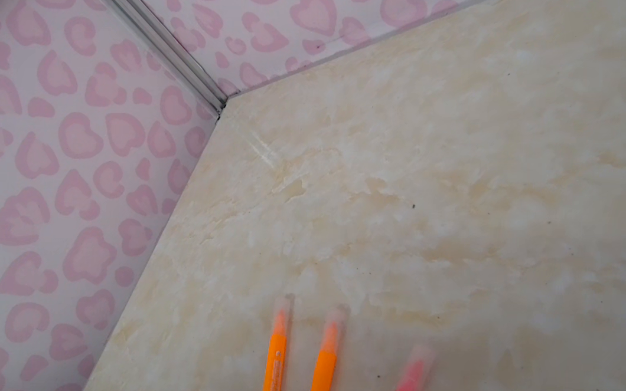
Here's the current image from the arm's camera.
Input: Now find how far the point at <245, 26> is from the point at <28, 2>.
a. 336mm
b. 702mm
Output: a. 336mm
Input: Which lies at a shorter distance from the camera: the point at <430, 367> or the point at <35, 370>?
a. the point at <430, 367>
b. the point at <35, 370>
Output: a. the point at <430, 367>
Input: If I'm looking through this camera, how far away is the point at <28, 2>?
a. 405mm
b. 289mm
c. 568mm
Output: c. 568mm
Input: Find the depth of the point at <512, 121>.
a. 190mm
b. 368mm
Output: b. 368mm
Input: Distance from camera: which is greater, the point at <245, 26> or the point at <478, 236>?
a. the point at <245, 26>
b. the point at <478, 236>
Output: a. the point at <245, 26>
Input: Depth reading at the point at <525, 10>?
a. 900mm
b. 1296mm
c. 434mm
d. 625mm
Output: c. 434mm
